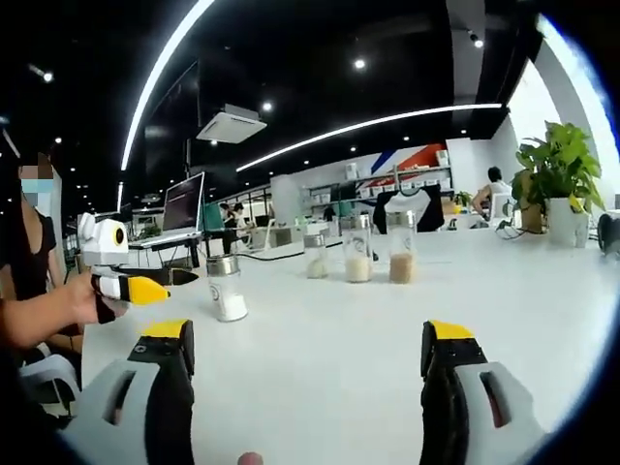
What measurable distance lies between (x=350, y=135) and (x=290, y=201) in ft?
8.465

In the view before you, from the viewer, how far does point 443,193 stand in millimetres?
3859

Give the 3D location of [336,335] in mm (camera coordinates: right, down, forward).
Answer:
(30, 109, 195)

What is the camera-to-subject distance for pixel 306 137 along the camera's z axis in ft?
14.778

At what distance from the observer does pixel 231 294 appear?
0.792 ft

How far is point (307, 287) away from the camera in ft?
1.214

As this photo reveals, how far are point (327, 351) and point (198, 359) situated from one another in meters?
0.129

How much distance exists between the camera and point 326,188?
18.710ft

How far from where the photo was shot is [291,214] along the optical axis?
5.954 metres

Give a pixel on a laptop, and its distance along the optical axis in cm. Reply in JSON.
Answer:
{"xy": [184, 208], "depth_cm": 74.6}

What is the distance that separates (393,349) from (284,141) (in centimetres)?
507.3

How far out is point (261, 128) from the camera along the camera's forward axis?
309.0 cm

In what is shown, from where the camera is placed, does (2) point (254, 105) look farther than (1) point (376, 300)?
Yes

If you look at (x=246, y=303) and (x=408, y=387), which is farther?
(x=246, y=303)

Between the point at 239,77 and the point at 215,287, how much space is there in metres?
3.032

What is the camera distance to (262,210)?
19.260 ft

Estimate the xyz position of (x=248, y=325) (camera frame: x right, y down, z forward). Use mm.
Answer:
(-75, 118, 232)

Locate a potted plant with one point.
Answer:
[557, 184]

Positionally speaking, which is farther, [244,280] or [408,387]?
[244,280]

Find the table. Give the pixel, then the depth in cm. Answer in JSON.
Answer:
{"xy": [338, 330], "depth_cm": 20.4}
